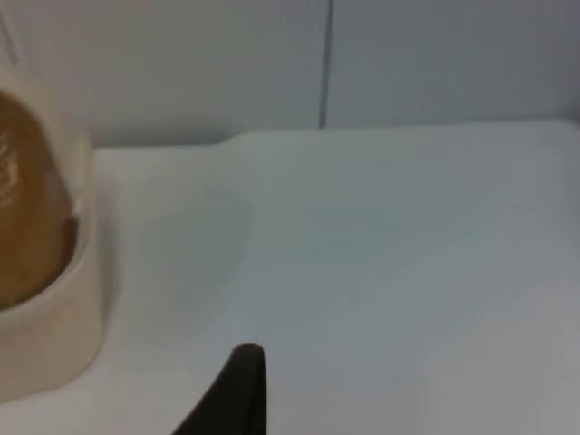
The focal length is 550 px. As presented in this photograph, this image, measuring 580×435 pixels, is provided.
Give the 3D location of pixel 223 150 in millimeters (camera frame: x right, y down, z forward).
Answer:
(-93, -117, 783)

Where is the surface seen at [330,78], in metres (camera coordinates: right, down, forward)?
(0.057, -0.213, 0.761)

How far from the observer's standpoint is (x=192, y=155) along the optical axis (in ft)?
2.54

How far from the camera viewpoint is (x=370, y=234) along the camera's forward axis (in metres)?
0.66

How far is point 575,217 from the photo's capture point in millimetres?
677

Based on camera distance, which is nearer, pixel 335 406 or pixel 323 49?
pixel 335 406

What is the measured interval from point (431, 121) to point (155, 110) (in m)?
0.40

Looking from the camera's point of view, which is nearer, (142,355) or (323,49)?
(142,355)

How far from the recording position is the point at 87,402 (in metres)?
0.50

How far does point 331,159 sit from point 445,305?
278 millimetres

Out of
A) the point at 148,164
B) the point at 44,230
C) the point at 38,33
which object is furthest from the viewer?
the point at 148,164

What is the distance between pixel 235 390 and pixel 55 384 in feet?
1.56

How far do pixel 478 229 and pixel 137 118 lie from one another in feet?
1.59

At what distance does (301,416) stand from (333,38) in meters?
0.47

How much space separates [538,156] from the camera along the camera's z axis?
770 mm

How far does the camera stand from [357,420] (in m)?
0.49

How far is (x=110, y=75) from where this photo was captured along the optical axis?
2.407 ft

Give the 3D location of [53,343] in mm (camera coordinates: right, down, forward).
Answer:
(-198, 93, 467)

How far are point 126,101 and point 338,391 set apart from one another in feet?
1.62

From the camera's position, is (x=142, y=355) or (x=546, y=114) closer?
(x=142, y=355)

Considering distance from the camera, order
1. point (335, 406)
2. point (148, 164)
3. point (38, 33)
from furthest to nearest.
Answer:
point (148, 164) > point (38, 33) > point (335, 406)

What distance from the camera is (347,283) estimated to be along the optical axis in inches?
23.74

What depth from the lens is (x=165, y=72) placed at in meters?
0.73
